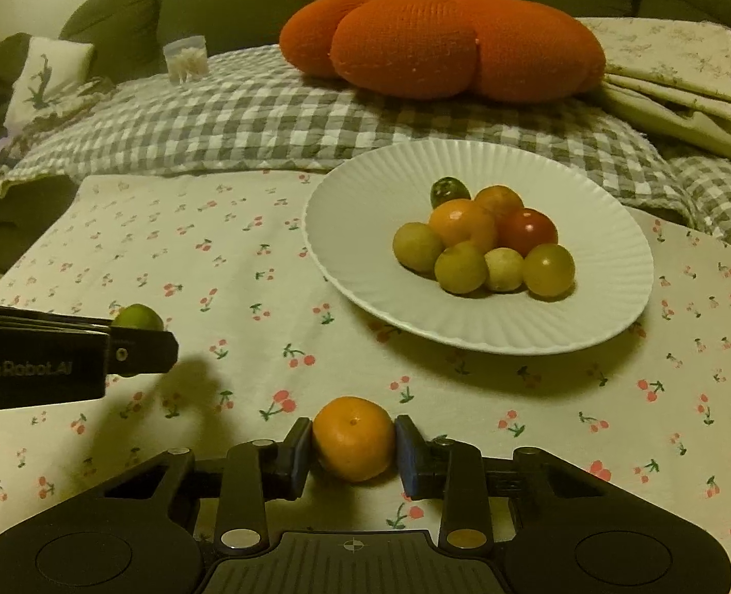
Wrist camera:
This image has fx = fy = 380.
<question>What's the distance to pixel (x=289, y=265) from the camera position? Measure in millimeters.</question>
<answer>248 millimeters</answer>
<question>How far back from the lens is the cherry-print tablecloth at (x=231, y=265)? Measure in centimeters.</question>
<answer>24.6 centimeters</answer>
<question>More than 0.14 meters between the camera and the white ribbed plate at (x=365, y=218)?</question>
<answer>yes</answer>
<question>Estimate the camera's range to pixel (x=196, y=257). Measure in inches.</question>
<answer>10.4 inches</answer>
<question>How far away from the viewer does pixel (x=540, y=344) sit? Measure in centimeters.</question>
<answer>14.4 centimeters</answer>
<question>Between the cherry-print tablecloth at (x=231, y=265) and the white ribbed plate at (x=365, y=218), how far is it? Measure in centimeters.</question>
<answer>9.3 centimeters</answer>
